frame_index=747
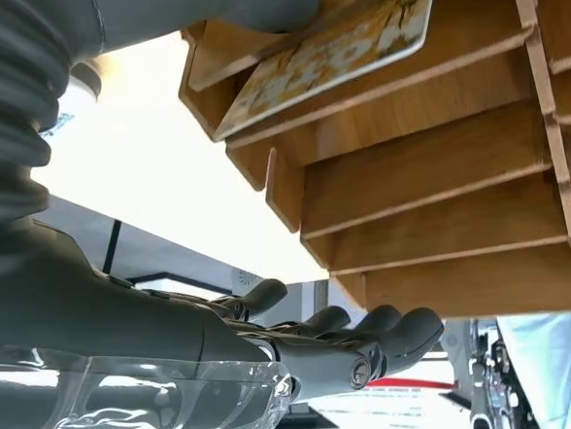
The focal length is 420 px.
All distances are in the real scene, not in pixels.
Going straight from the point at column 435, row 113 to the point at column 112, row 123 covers 24.1 cm.
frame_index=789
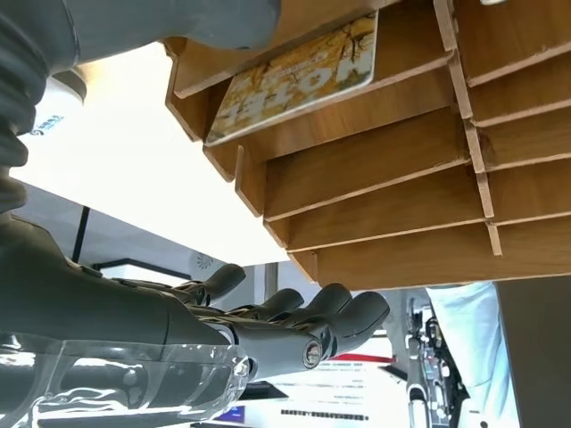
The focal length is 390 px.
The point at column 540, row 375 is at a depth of 20.5 cm.
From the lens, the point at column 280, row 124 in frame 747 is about 14.6 cm away.
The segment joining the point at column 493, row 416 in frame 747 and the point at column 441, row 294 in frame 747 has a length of 203.4 cm.
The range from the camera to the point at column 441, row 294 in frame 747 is 18.1 cm.
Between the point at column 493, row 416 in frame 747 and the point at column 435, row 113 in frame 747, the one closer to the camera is the point at column 435, row 113 in frame 747.
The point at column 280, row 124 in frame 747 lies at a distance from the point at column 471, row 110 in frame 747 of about 6.8 cm.
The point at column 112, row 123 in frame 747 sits 31.1 cm from the camera.
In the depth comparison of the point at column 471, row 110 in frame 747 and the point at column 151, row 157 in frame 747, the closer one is the point at column 471, row 110 in frame 747.
